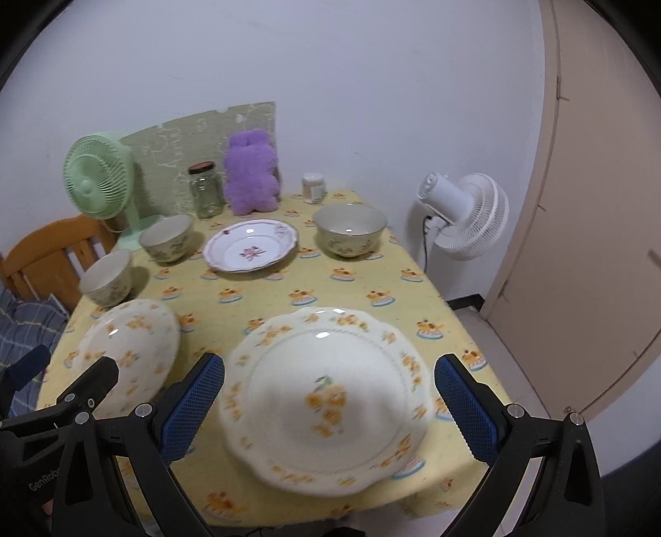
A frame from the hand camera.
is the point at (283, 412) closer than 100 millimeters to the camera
No.

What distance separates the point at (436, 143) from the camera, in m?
0.693 meters.

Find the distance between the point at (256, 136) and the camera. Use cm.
55.8 centimeters.

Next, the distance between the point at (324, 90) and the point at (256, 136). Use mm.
223 millimeters.

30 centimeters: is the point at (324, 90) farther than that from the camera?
Yes.

